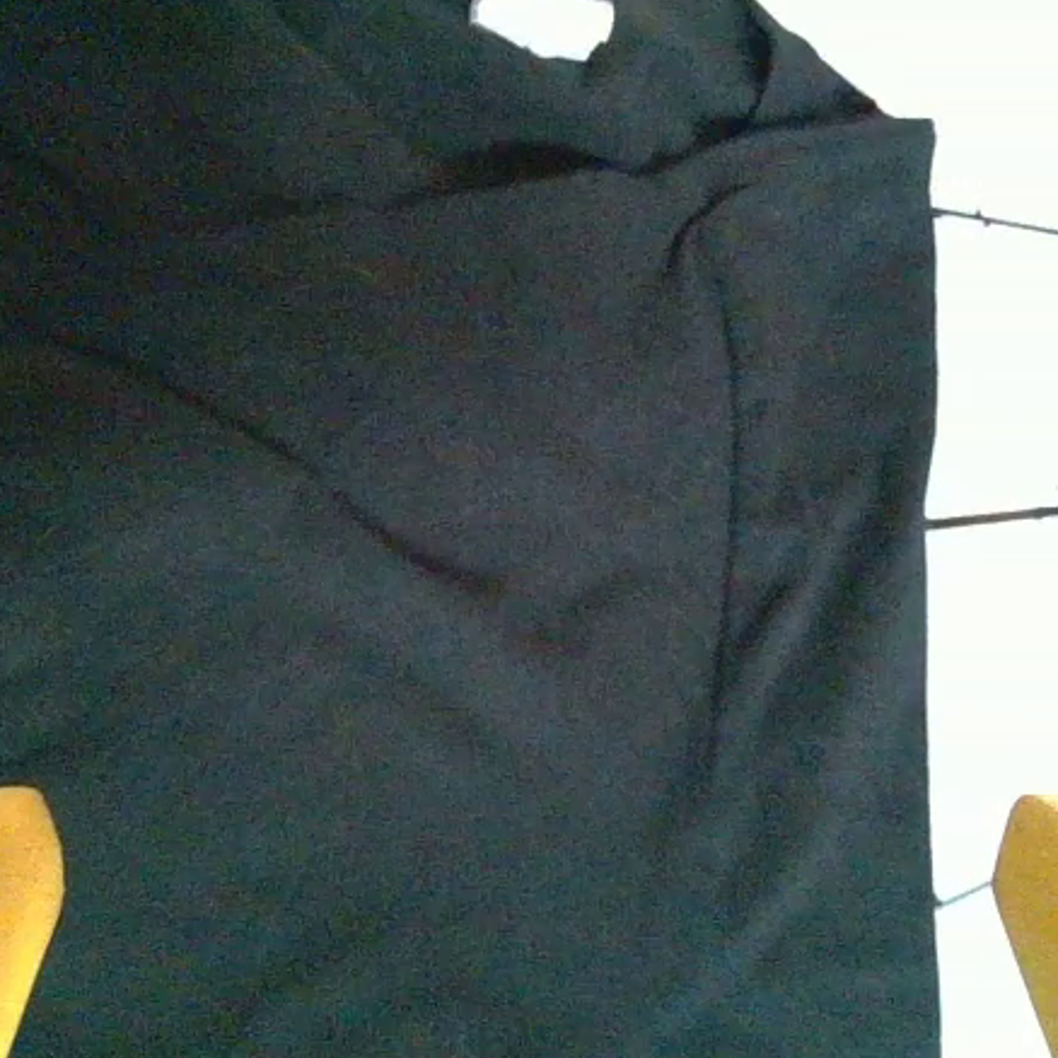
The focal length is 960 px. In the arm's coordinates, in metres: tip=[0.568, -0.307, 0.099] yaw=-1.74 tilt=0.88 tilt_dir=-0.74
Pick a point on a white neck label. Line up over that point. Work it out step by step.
White neck label: at (542, 8)
Where the gripper would land: (252, 793)
Gap right in the image ≈ 0.055 m
Gap up in the image ≈ 0.179 m
Image right, in the arm's axes = (cos(yaw), sin(yaw)) = (cos(-1.74), sin(-1.74)) = (-0.168, -0.986)
Image up, in the arm's axes = (-sin(yaw), cos(yaw)) = (0.986, -0.168)
Move = gap right · image right + gap up · image up = 0.055 · (-0.168, -0.986) + 0.179 · (0.986, -0.168) = (0.167, -0.084) m
Target = tip + move = (0.568, -0.307) + (0.167, -0.084) = (0.735, -0.391) m
Length of the move = √(0.167² + (-0.084)²) = 0.187 m
Lined up already (within 0.02 m)? 0.187 ≥ 0.02, so no
